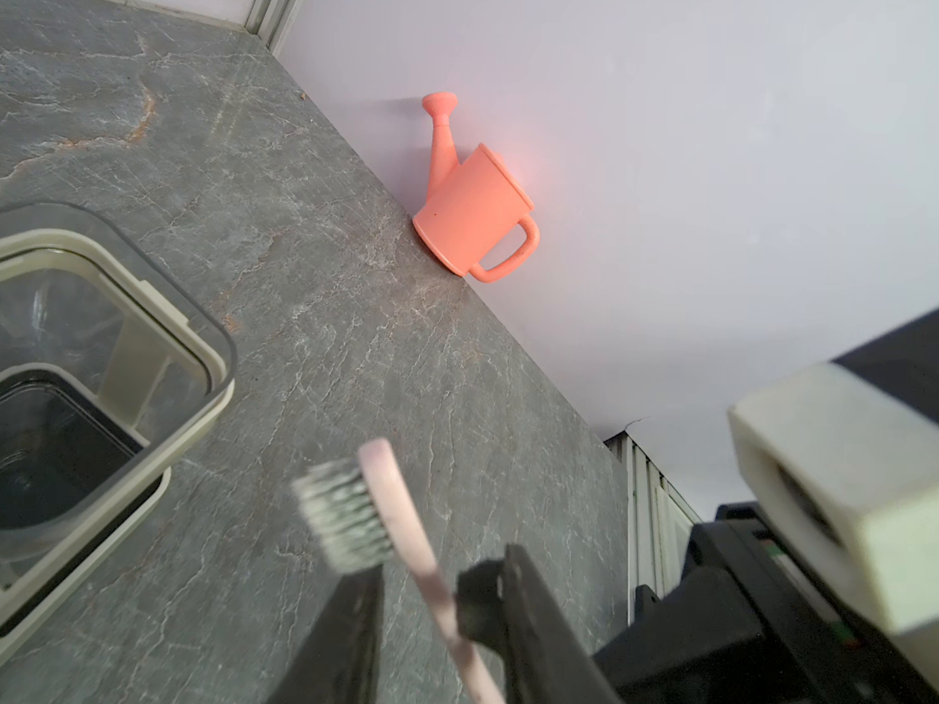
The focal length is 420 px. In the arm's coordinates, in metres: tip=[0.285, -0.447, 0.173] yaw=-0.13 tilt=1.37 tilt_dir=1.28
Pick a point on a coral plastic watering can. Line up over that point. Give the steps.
Coral plastic watering can: pixel (478, 202)
Going straight down, the gripper lands at: (209, 693)
Gap right in the picture: about 0.112 m
Gap up in the picture: about 0.410 m
Picture right, in the arm's axes = (cos(yaw), sin(yaw)) = (cos(-0.13), sin(-0.13)) = (0.992, -0.130)
Picture up, in the arm's axes = (-sin(yaw), cos(yaw)) = (0.130, 0.992)
Move = gap right * picture right + gap up * picture up = 0.112 * (0.992, -0.130) + 0.410 * (0.130, 0.992) = (0.164, 0.392) m
Goal = tip + move = (0.285, -0.447) + (0.164, 0.392) = (0.449, -0.055) m
Distance to move = sqrt(0.164^2 + 0.392^2) = 0.425 m
Lined up before moving (within 0.02 m)? 0.425 >= 0.02, so no
